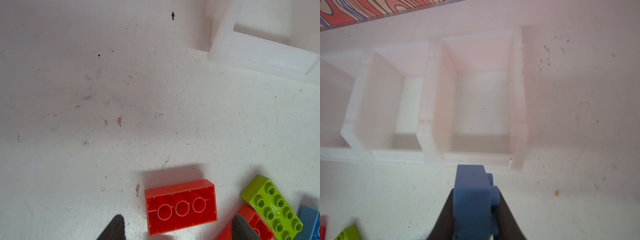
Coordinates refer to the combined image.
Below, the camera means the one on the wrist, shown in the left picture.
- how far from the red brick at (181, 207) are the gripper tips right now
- Roughly 9.4 cm.
